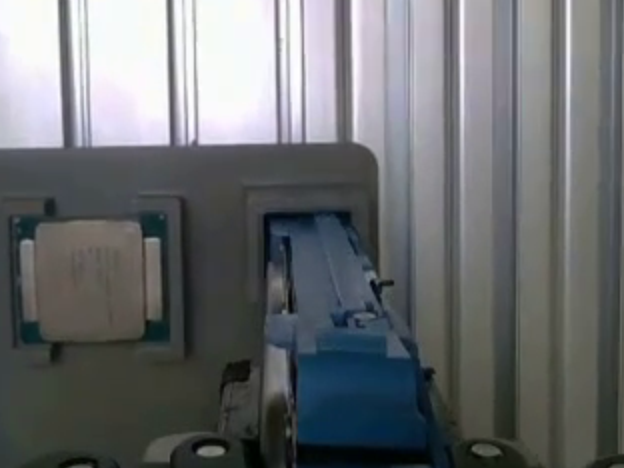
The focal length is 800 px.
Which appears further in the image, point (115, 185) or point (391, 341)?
point (115, 185)

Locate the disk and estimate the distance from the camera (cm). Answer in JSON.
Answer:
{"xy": [327, 309], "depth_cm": 16.6}

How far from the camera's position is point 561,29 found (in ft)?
0.96

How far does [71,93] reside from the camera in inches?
11.06

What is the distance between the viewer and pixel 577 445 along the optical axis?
31.3cm

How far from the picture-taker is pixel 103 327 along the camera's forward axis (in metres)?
0.27

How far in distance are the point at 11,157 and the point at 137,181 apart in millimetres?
45

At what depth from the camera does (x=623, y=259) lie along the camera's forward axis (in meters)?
0.30

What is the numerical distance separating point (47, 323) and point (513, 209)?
17.2cm

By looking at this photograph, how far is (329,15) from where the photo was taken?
28.4cm

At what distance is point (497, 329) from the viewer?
1.000 ft

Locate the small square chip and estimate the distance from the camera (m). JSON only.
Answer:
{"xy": [91, 275], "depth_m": 0.268}

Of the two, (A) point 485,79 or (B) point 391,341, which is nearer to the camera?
(B) point 391,341

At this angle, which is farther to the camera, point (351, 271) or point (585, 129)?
point (585, 129)

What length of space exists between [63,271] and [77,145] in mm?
48

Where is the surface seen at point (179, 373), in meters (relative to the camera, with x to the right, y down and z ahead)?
(-0.048, 0.050, 0.289)

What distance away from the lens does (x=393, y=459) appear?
0.412ft

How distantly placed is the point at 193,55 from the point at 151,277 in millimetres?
81

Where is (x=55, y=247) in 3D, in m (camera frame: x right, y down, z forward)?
(-0.087, 0.004, 0.266)
